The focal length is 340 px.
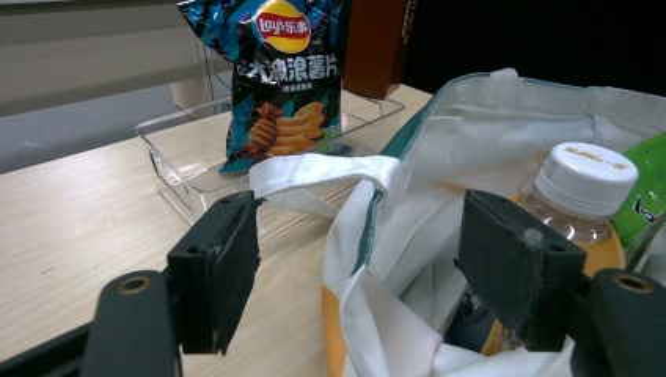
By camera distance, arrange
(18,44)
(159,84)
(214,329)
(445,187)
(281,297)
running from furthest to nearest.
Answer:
1. (159,84)
2. (18,44)
3. (445,187)
4. (281,297)
5. (214,329)

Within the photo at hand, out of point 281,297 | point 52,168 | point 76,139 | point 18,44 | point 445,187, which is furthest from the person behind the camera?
point 76,139

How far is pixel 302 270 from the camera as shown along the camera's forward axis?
0.29 meters

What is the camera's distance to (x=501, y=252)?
8.0cm

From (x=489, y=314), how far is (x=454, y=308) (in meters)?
0.03

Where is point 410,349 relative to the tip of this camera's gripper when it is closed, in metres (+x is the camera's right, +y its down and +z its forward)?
(0.035, 0.087, 0.083)

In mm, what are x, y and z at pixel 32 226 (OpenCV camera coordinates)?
(-291, 38, 328)

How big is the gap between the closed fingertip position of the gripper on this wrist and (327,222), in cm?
23.8

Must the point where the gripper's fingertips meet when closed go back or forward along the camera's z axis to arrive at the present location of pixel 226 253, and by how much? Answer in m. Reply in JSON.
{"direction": "back", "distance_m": 0.040}

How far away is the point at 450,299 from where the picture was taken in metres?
0.27

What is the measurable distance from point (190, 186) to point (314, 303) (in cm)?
13.7

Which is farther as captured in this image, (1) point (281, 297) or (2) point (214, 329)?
(1) point (281, 297)

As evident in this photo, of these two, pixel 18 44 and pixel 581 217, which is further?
pixel 18 44

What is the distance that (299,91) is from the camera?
348 mm

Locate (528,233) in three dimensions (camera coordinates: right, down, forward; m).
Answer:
(0.043, 0.010, 0.074)

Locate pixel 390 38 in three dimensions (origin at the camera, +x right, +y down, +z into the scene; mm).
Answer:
(57, -145, 328)

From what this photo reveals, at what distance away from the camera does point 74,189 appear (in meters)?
0.38

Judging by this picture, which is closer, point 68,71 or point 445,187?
point 445,187

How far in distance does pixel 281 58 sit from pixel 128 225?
223mm

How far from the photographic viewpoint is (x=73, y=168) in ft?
1.33

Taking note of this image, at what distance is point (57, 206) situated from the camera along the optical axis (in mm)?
352

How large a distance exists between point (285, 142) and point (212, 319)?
31.2 centimetres

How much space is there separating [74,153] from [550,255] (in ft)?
6.72

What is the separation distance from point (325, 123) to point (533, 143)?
204mm

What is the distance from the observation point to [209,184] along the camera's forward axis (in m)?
0.39

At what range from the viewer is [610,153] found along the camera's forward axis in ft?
0.45

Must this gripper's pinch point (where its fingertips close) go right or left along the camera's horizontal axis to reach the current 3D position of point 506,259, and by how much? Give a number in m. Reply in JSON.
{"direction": "right", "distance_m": 0.029}
